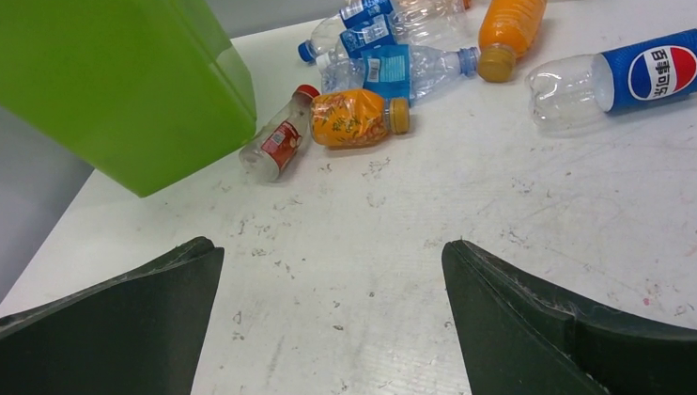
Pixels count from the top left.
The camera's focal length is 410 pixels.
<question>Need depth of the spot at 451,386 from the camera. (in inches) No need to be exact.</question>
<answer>around 13 inches</answer>
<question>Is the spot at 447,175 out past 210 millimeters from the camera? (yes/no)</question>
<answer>yes</answer>
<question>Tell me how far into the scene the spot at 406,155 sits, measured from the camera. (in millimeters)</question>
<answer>around 481 millimeters</answer>
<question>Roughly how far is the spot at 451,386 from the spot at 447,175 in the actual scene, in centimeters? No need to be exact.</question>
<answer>around 21 centimeters</answer>
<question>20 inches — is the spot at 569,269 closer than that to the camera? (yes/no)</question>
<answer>yes</answer>
